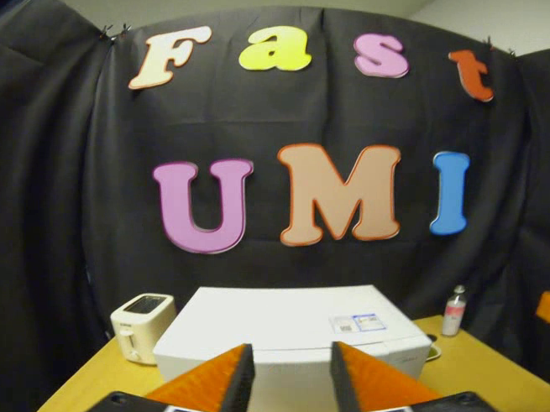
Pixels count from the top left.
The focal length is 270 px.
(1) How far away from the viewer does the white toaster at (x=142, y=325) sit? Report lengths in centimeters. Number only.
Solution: 51.6
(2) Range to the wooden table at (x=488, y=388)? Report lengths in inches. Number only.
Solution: 12.0
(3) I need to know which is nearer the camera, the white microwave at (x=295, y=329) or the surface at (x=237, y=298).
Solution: white microwave at (x=295, y=329)
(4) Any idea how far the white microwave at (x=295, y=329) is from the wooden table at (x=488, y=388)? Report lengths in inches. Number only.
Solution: 19.6
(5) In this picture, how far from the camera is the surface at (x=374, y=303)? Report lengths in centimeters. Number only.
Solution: 44.6
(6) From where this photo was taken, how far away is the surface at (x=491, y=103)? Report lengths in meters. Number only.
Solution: 0.719
